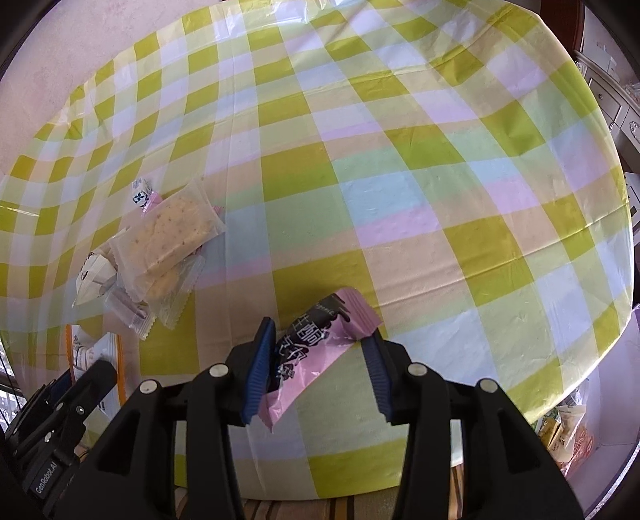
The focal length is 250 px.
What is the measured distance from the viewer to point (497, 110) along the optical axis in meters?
0.17

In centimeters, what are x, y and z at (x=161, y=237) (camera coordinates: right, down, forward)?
(-10.1, -1.6, 13.4)

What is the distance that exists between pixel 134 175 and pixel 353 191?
0.28 meters

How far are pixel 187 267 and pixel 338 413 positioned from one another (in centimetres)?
12.9

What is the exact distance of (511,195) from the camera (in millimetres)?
152

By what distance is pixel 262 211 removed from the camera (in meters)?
0.17

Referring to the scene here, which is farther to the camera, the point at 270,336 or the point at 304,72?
the point at 304,72

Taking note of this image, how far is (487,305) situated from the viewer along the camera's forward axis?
12.3 cm

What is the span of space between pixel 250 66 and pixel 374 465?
476 millimetres

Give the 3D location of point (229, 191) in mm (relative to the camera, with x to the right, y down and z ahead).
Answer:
(-74, -59, 189)

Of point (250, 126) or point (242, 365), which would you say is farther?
point (250, 126)

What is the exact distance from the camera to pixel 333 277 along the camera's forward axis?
146mm

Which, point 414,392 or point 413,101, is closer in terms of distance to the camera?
point 414,392

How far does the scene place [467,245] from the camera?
14.2cm

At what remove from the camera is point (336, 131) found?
20.6cm

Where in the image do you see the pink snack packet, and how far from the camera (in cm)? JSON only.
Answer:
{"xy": [316, 352], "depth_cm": 10.3}

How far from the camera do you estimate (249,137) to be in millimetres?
222

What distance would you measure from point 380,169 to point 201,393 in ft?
0.60
